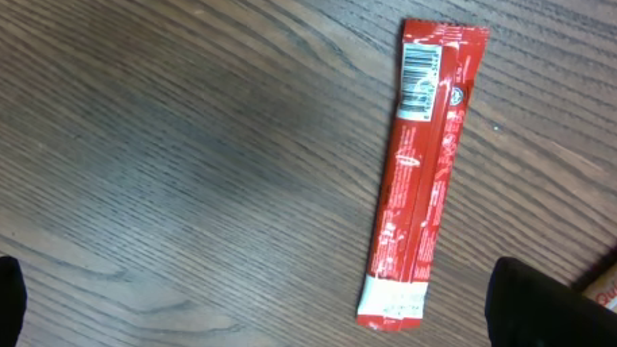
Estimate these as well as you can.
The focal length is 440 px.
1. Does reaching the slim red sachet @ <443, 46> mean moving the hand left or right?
right
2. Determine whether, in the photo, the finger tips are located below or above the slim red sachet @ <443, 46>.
below
